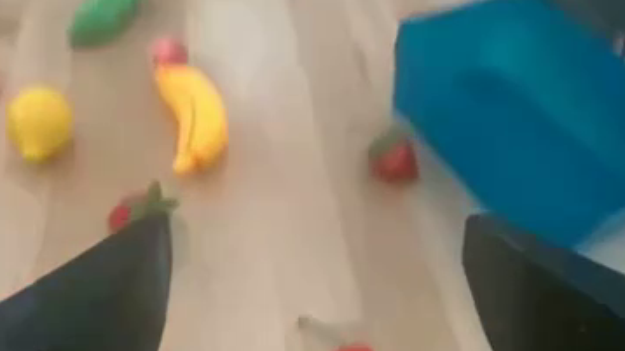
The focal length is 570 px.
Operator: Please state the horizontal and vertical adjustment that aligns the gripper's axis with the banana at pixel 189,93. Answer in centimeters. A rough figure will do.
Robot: 6 centimeters to the left and 5 centimeters down
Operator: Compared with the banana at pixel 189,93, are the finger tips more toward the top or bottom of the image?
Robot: bottom
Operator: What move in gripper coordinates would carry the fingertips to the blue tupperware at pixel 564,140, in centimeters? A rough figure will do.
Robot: 22 centimeters to the right, 8 centimeters down and 31 centimeters forward
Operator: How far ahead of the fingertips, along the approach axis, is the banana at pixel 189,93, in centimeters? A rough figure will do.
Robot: 30 centimeters
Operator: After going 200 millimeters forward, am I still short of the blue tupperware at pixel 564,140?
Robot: yes
